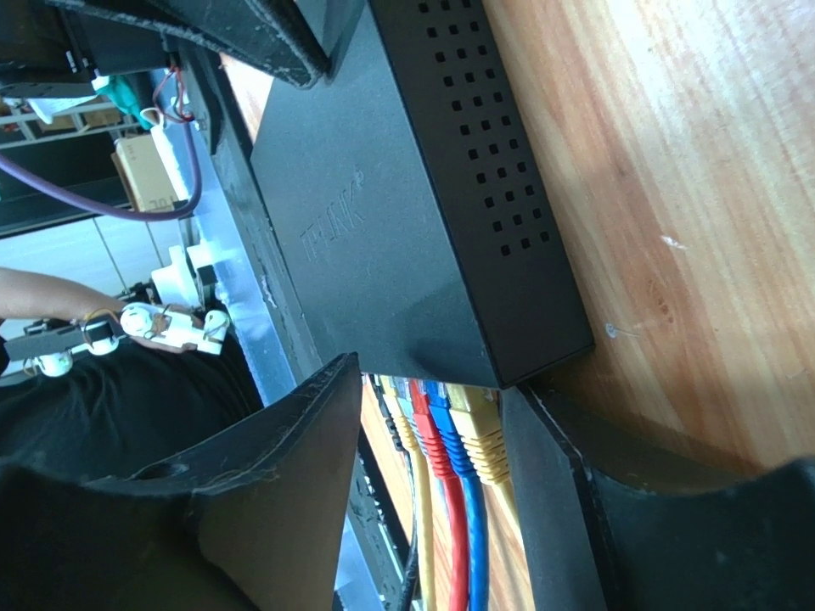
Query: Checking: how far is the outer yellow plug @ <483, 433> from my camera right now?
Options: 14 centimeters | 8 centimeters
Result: 14 centimeters
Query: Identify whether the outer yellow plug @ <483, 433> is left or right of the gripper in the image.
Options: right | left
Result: right
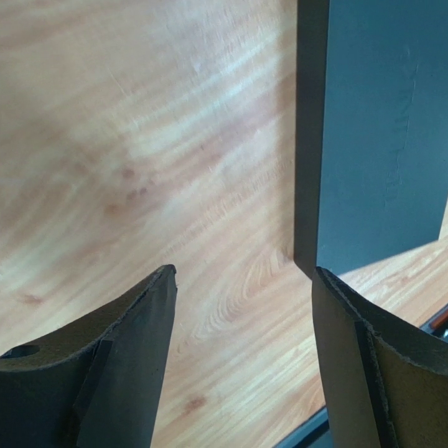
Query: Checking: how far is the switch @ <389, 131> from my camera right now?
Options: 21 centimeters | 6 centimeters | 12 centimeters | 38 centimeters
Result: 21 centimeters
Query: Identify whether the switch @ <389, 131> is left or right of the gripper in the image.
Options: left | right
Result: right
